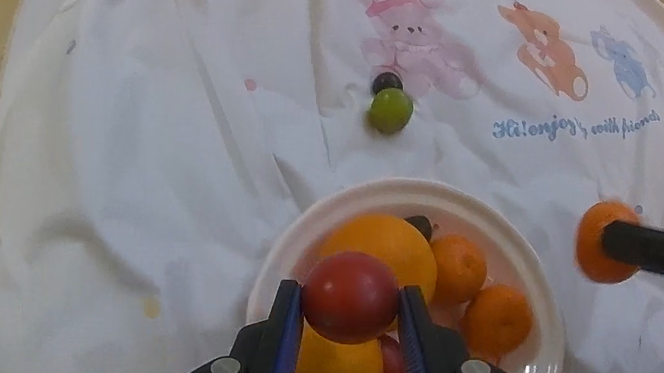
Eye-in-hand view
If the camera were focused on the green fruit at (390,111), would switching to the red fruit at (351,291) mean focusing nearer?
yes

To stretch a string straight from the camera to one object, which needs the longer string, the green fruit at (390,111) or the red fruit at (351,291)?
the green fruit

